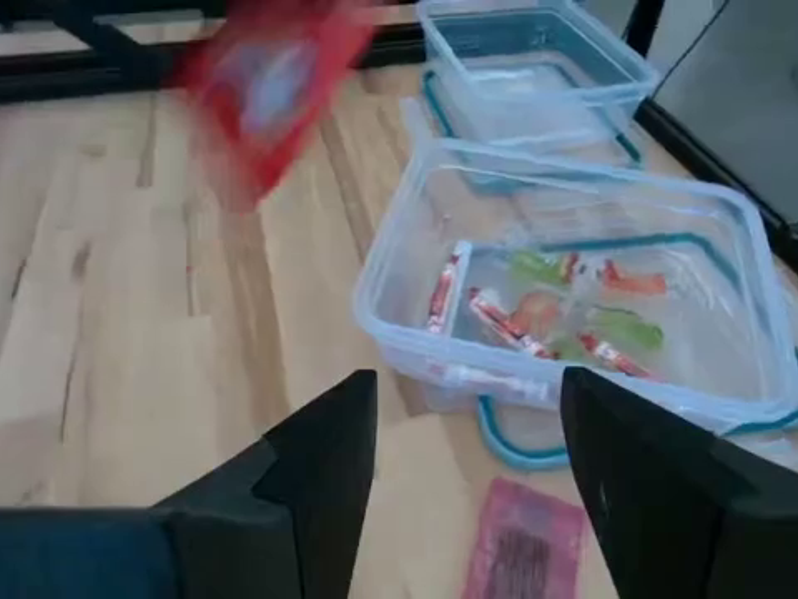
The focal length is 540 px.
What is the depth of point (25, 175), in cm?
48.0
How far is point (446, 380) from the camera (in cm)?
32.3
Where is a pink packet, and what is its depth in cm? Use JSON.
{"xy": [527, 549], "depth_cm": 27.7}
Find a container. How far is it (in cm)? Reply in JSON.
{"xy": [552, 64], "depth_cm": 64.8}
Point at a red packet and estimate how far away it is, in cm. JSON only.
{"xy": [265, 72], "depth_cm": 16.9}
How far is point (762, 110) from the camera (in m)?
2.121
